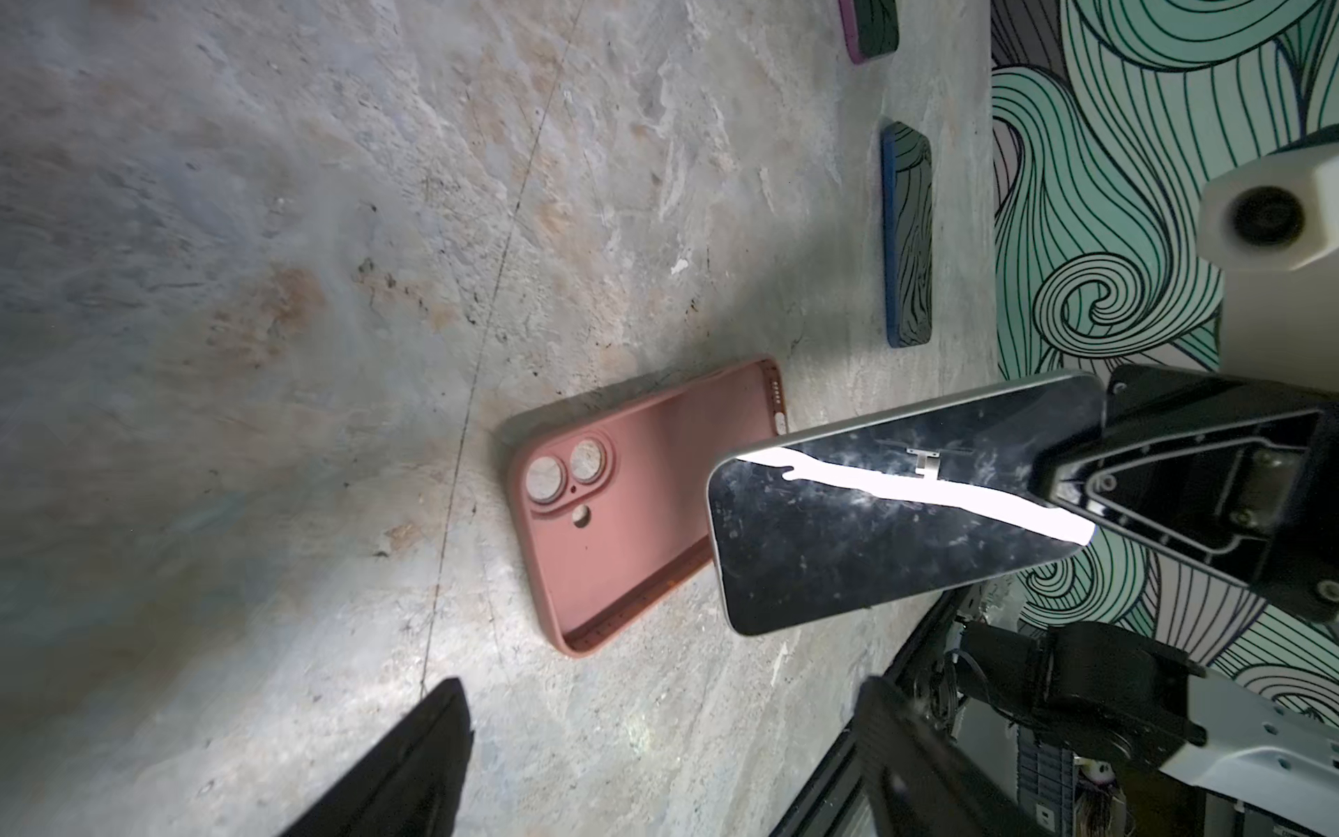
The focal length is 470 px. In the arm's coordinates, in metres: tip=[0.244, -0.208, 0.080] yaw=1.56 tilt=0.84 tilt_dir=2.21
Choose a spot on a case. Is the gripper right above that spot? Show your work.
Case: at (637, 508)
Where the gripper would land: (498, 602)
Error right in the image ~ 0.056 m
Error up in the image ~ 0.023 m
Image right, in the arm's axes = (cos(yaw), sin(yaw)) = (cos(1.56), sin(1.56)) = (0.011, 1.000)
Image up, in the arm's axes = (-sin(yaw), cos(yaw)) = (-1.000, 0.011)
Move = error right * image right + error up * image up = 0.056 * (0.011, 1.000) + 0.023 * (-1.000, 0.011) = (-0.022, 0.056) m
Goal = tip + move = (0.244, -0.208) + (-0.022, 0.056) = (0.222, -0.152) m
Length of the move = sqrt((-0.022)**2 + 0.056**2) = 0.060 m
Lined up (within 0.02 m)? 0.060 >= 0.02, so no
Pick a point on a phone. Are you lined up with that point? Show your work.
Phone: at (891, 522)
Where the gripper would land: (498, 602)
Error right in the image ~ 0.116 m
Error up in the image ~ 0.020 m
Image right, in the arm's axes = (cos(yaw), sin(yaw)) = (cos(1.56), sin(1.56)) = (0.011, 1.000)
Image up, in the arm's axes = (-sin(yaw), cos(yaw)) = (-1.000, 0.011)
Move = error right * image right + error up * image up = 0.116 * (0.011, 1.000) + 0.020 * (-1.000, 0.011) = (-0.019, 0.116) m
Goal = tip + move = (0.244, -0.208) + (-0.019, 0.116) = (0.225, -0.092) m
Length of the move = sqrt((-0.019)**2 + 0.116**2) = 0.118 m
Lined up (within 0.02 m)? 0.118 >= 0.02, so no
